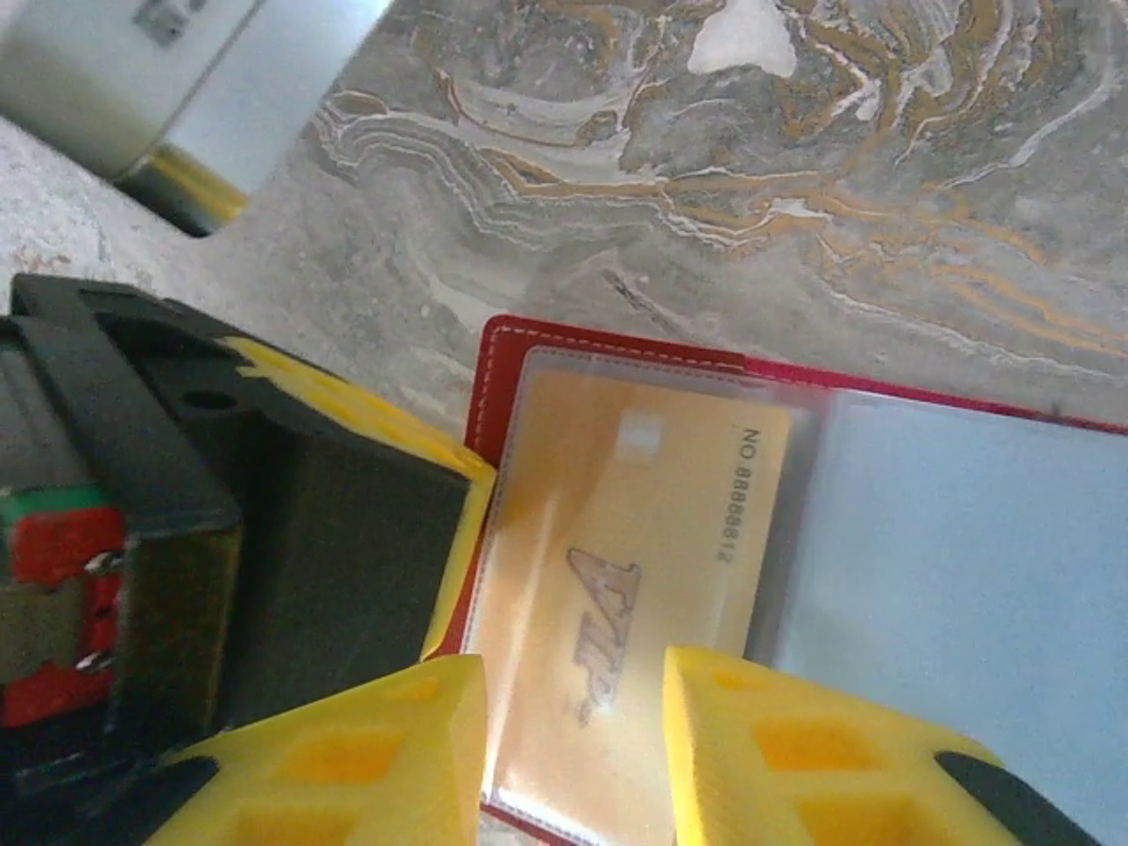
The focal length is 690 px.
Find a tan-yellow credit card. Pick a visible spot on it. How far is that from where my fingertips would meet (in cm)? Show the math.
Where the fingertips would meet: pixel (574, 684), depth ≈ 9.3 cm
Tan-yellow credit card: pixel (631, 519), depth ≈ 13.7 cm
Forward = object depth - fingertip depth = 13.7 - 9.3 = 4.4 cm
Right of the fingertips ≈ 1.2 cm
Down from the fingertips ≈ -1.7 cm
Distance = √(forward² + right² + down²) = √(4.4² + 1.2² + (-1.7)²) = 4.9 cm
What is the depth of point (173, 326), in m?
0.099
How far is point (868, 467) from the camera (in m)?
0.127
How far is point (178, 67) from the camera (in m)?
0.070
